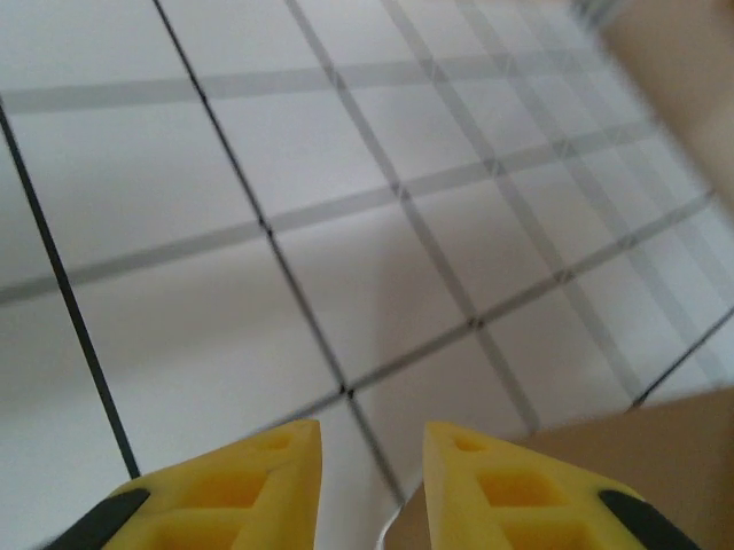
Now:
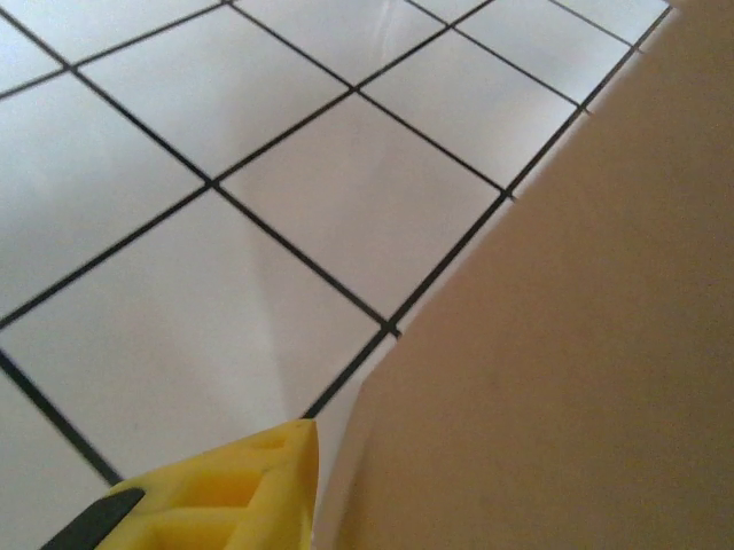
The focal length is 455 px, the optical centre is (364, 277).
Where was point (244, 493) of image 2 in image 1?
on the gripper
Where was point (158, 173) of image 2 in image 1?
[373, 172]
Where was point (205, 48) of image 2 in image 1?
[414, 100]
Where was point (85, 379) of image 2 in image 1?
[314, 277]
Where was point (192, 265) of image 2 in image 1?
[380, 238]
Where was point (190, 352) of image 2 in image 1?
[370, 287]
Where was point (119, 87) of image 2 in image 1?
[360, 105]
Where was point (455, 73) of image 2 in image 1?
[558, 185]
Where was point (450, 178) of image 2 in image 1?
[534, 252]
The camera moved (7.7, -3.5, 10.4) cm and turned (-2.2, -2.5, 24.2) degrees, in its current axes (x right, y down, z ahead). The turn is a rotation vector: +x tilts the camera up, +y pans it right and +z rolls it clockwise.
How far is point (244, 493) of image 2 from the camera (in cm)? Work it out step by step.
Same point in image 1: it moves with the camera, so can't triangulate
Depth ~ 7.1 cm
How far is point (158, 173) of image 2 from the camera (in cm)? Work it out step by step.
Same point in image 1: (373, 172)
Lens distortion: small
Corrected for the turn = (373, 172) rotated by (2.2, 2.5, -24.2) degrees = (345, 155)
Shift in x = 345 - 158 = 187 px
Pixels from centre = 345 - 364 = -19 px
Depth = (focal length * move right - pixels from centre * move ahead) / shift = (455 * 7.7 - (-19) * 10.4) / 187 = (3503.5 - (-197.6)) / 187 = 3701.1 / 187 = 19.8 cm
